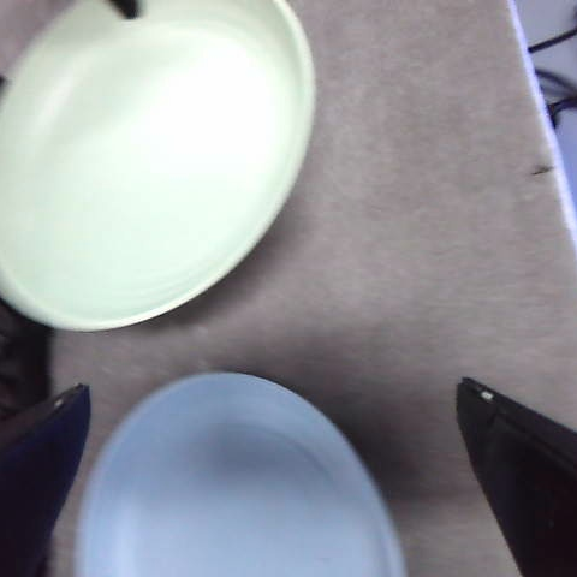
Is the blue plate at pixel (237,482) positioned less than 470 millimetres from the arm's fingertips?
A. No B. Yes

B

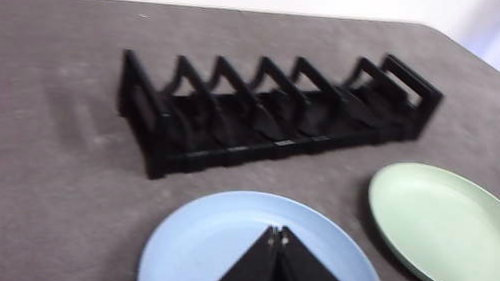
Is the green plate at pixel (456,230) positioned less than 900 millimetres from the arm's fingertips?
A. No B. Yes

B

